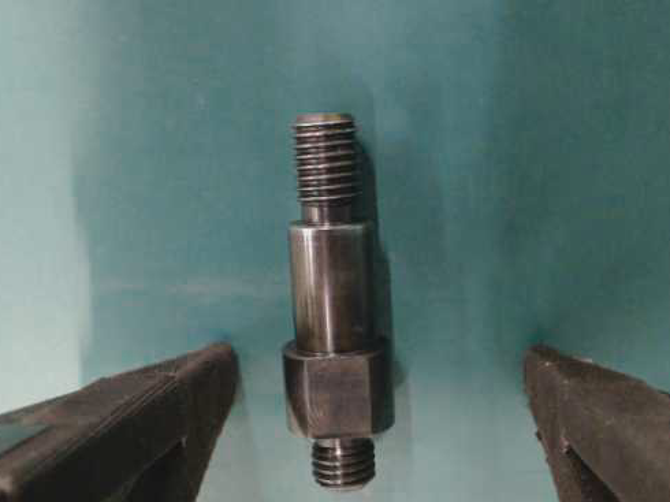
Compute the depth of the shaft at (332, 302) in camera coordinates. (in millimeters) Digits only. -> 149
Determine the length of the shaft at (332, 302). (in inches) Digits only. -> 2.5
